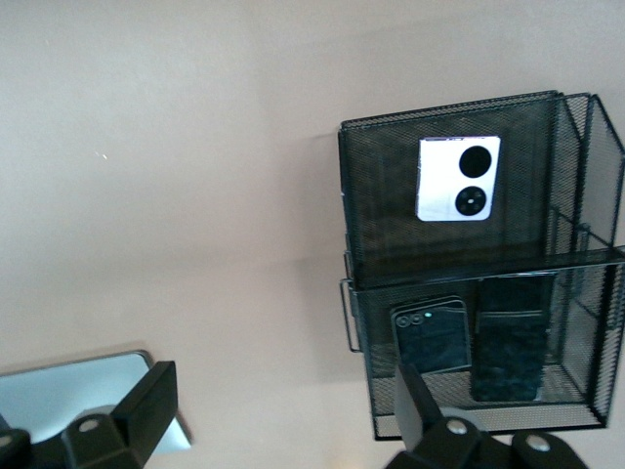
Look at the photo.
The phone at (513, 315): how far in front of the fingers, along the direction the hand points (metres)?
0.196

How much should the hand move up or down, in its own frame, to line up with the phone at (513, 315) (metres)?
down 0.040

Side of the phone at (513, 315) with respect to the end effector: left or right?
right

